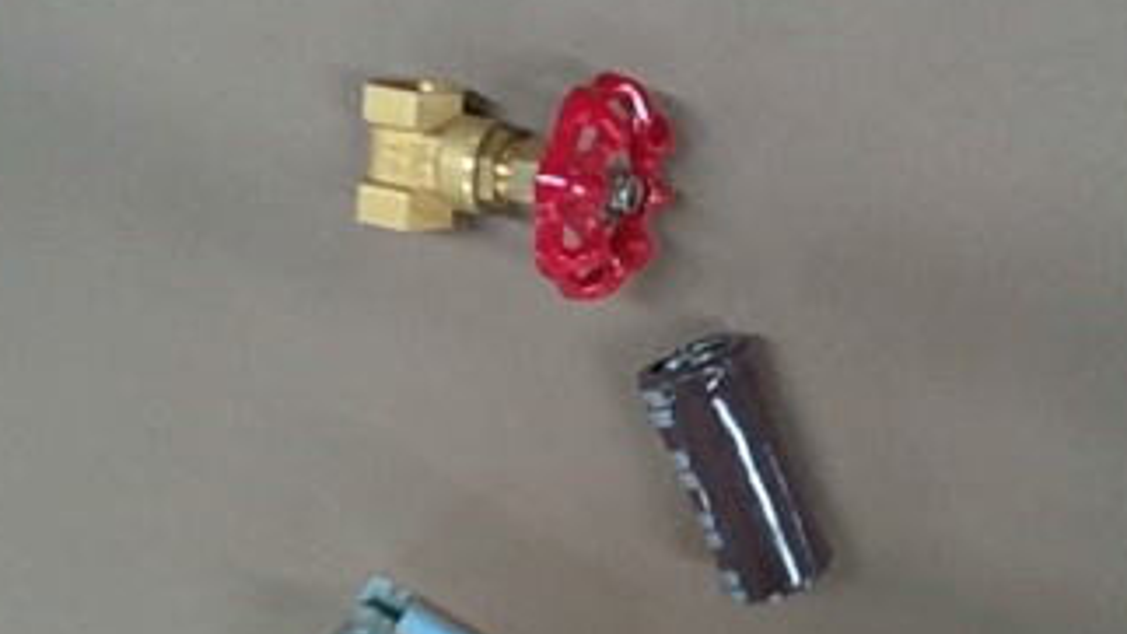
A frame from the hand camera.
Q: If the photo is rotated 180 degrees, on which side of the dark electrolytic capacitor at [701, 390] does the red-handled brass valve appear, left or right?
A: Right.
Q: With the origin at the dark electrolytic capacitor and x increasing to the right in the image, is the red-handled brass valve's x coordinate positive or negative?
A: Negative.
